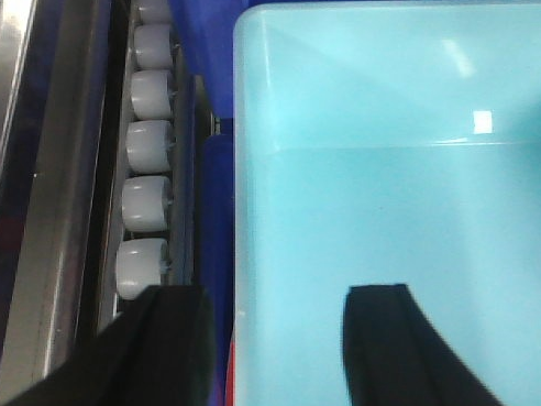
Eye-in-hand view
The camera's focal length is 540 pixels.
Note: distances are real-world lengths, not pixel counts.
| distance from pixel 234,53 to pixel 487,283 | 17.6 cm. |
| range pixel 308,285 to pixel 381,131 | 9.4 cm. |
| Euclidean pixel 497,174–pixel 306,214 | 11.3 cm. |
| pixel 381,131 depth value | 30.0 cm. |
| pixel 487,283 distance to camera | 28.7 cm. |
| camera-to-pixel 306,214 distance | 30.0 cm. |
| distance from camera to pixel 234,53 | 23.0 cm. |
